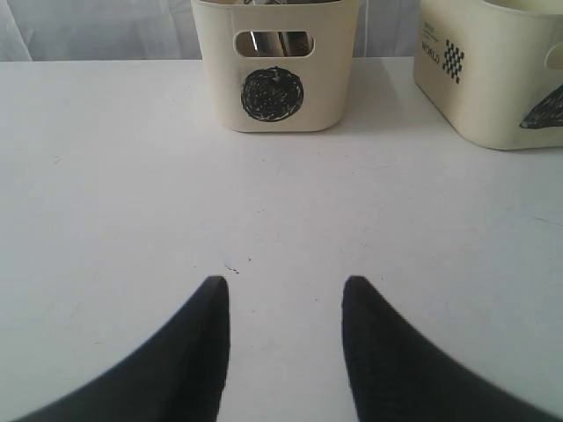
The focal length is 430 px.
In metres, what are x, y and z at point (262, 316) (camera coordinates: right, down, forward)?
(-0.012, 0.086, 0.296)

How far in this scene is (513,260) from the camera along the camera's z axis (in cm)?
33.7

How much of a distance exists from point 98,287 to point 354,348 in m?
0.268

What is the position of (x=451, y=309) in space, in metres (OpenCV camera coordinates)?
(0.118, 0.081, 0.301)

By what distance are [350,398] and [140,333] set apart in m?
0.140

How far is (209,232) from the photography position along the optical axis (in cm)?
36.7

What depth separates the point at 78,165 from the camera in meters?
0.457

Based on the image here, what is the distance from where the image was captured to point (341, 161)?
1.489 feet

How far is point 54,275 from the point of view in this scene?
0.331 m

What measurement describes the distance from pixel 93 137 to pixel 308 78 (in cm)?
25.7

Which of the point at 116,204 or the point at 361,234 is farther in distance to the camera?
the point at 116,204

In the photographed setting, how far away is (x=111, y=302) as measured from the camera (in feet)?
1.014

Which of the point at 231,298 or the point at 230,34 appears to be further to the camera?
the point at 230,34

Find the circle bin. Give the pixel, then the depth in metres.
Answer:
(274, 66), 0.438 metres

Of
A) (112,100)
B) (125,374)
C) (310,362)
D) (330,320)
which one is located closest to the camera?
(125,374)

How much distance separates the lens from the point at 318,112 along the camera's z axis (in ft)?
1.571

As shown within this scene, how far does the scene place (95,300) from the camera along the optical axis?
311 mm

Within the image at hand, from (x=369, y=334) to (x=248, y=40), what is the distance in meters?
0.399
